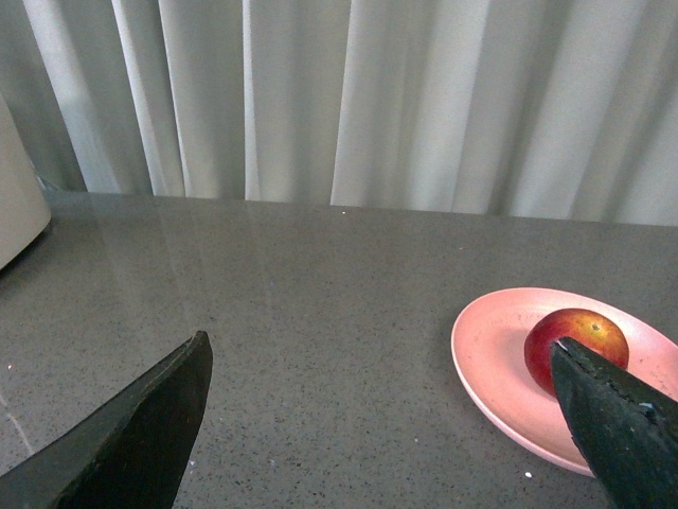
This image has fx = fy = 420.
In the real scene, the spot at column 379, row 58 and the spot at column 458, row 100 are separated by one hundred twenty-nine millimetres, point to point.
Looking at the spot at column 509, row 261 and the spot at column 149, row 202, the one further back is the spot at column 149, row 202.
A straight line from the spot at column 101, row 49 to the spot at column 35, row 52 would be one hundred twenty-three millimetres long.
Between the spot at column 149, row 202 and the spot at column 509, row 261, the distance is six hundred fourteen millimetres.
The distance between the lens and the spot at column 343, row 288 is five hundred twenty-eight millimetres.
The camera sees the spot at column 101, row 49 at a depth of six hundred forty-six millimetres.
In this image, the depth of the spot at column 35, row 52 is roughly six hundred seventy-three millimetres.
